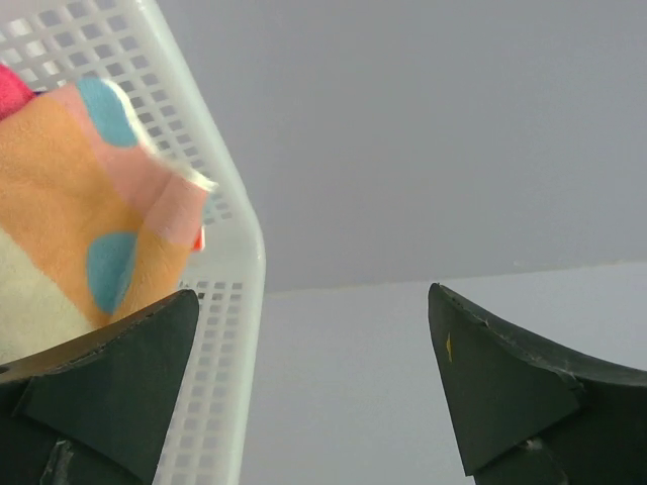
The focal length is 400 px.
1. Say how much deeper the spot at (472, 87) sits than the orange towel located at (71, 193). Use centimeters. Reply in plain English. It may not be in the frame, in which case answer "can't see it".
Around 8.8 centimetres, I think.
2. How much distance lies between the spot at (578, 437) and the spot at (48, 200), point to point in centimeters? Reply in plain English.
Approximately 21.4 centimetres.
